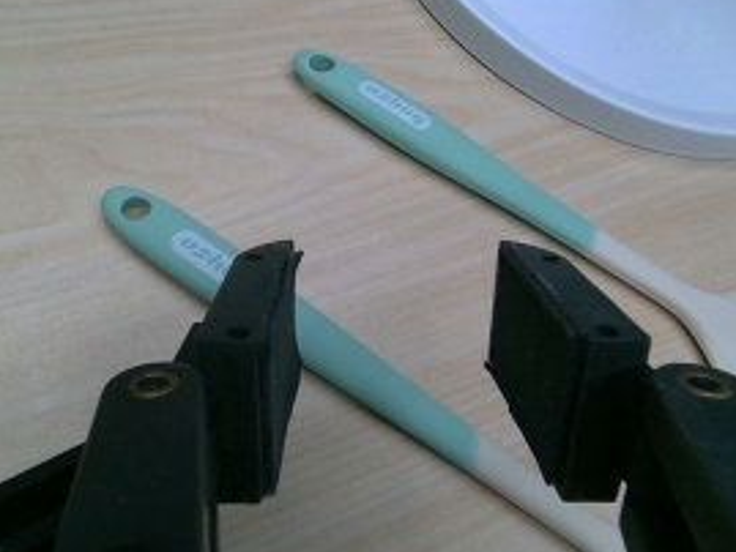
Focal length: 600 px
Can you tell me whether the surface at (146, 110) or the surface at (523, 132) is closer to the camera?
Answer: The surface at (146, 110).
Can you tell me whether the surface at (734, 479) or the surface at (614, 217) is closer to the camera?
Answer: The surface at (734, 479).
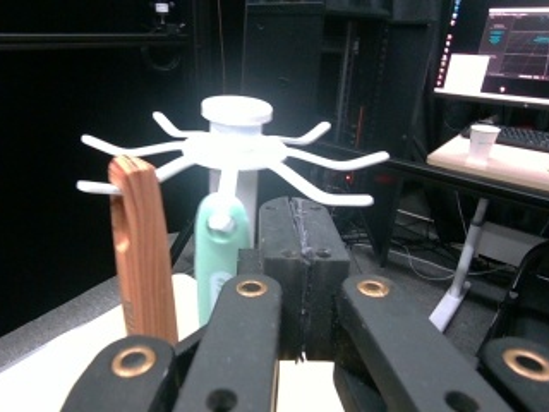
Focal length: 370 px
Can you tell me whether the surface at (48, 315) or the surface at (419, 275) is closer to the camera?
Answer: The surface at (48, 315).
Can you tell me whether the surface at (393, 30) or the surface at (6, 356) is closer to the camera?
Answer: The surface at (6, 356).
